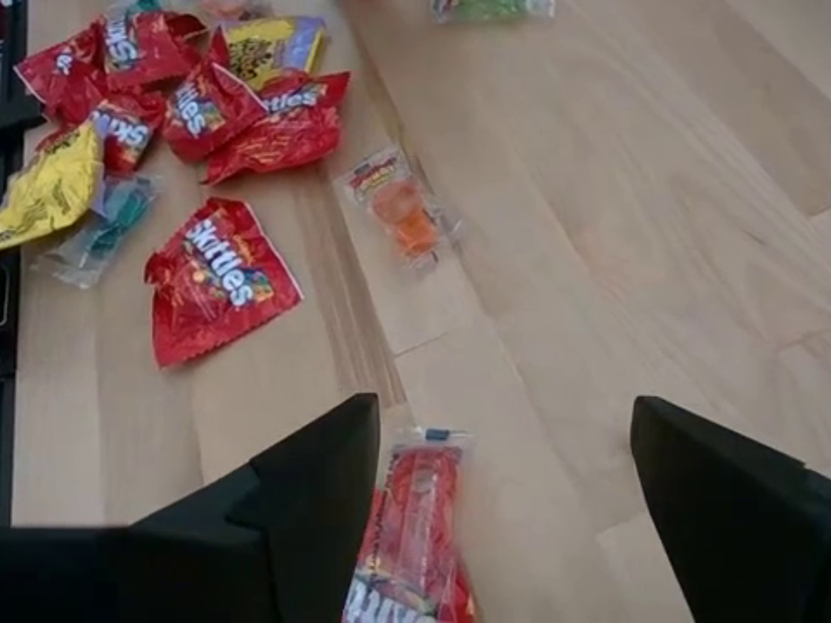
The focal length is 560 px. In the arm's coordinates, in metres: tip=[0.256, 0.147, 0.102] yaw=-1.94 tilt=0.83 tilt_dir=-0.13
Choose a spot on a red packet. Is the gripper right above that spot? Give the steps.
Red packet: pixel (411, 526)
Where the gripper would land: (558, 490)
Gap right in the picture ≈ -0.052 m
Gap up in the picture ≈ -0.014 m
Picture right, in the arm's axes = (cos(yaw), sin(yaw)) = (cos(-1.94), sin(-1.94)) = (-0.361, -0.933)
Picture up, in the arm's axes = (-sin(yaw), cos(yaw)) = (0.933, -0.361)
Move = gap right · picture right + gap up · picture up = -0.052 · (-0.361, -0.933) + (-0.014) · (0.933, -0.361) = (0.006, 0.054) m
Target = tip + move = (0.256, 0.147) + (0.006, 0.054) = (0.262, 0.201) m
Distance to move = √(0.006² + 0.054²) = 0.054 m
Lined up (within 0.02 m)? 0.054 ≥ 0.02, so no
